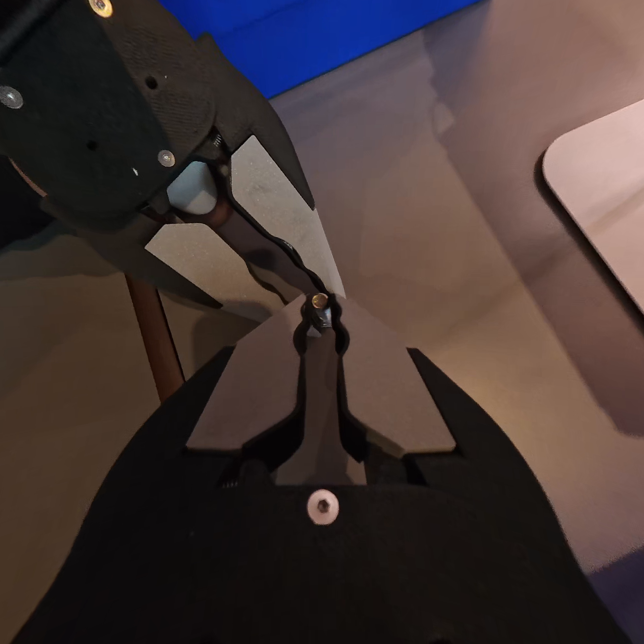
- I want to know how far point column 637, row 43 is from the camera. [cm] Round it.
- 19 centimetres
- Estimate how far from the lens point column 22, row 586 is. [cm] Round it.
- 17 centimetres
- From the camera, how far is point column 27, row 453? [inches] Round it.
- 7 inches
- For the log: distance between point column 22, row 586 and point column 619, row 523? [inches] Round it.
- 13 inches
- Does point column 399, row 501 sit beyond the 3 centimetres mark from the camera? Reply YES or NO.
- YES
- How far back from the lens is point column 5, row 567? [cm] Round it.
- 17 centimetres
